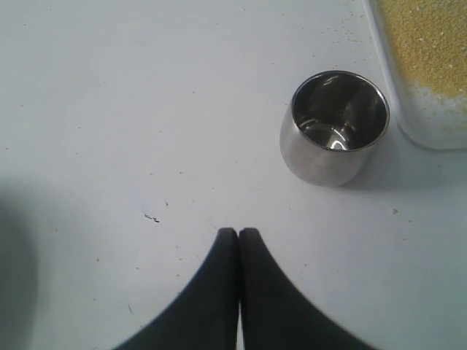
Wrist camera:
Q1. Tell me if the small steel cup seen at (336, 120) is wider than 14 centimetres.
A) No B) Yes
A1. A)

